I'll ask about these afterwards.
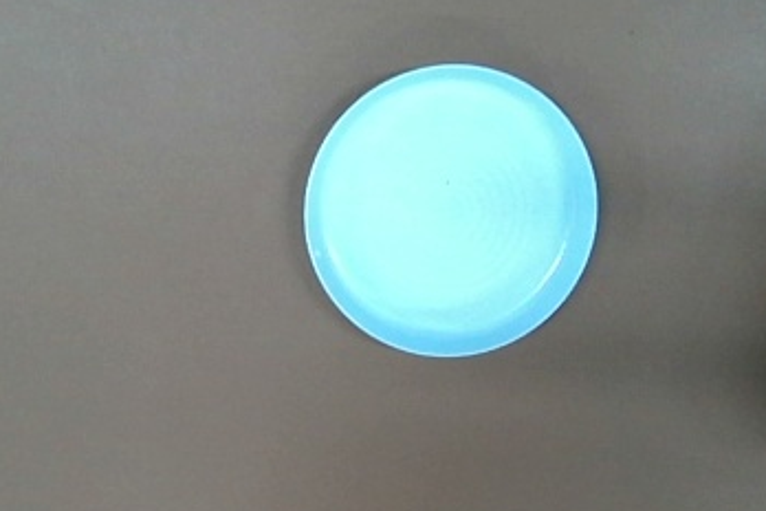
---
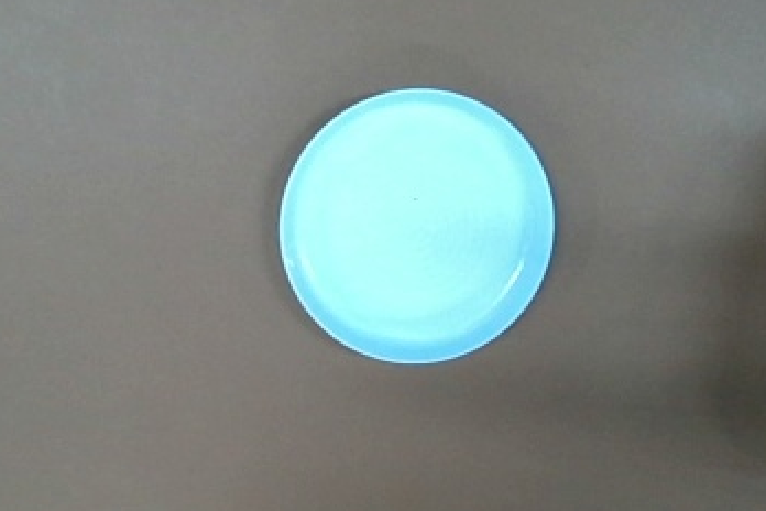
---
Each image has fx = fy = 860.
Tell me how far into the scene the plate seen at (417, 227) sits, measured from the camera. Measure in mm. 588 mm, roughly.
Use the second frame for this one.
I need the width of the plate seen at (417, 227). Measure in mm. Around 188 mm across.
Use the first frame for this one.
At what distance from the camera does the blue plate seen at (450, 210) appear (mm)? I'd say 553 mm.
